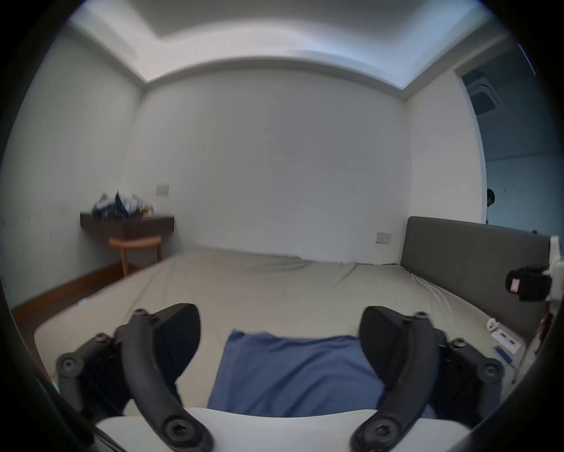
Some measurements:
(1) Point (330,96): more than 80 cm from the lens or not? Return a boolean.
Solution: True
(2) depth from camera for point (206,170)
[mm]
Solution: I'd say 1360 mm.
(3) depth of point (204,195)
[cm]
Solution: Approximately 138.4 cm.
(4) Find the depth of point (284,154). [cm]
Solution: That's 134.5 cm.
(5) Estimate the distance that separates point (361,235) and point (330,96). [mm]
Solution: Straight line: 1390 mm.
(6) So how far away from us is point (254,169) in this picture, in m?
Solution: It's about 1.359 m away.
